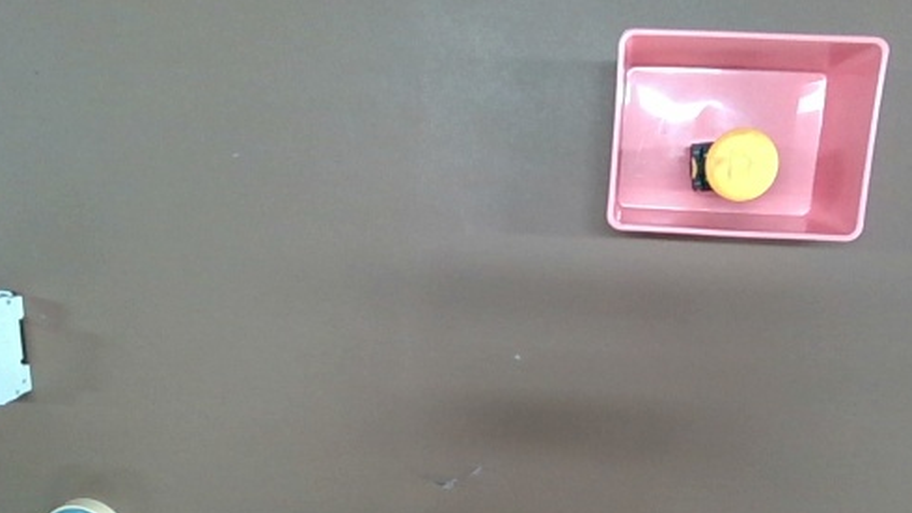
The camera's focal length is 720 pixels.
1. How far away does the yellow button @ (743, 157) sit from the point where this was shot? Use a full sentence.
The distance between the lens and the yellow button @ (743, 157) is 15.4 inches.
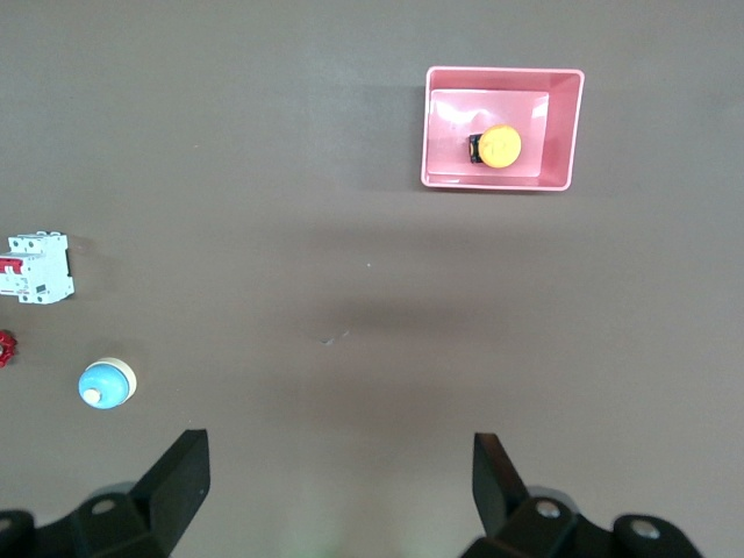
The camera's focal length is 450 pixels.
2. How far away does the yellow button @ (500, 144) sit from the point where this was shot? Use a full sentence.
The distance between the lens and the yellow button @ (500, 144) is 16.3 inches.
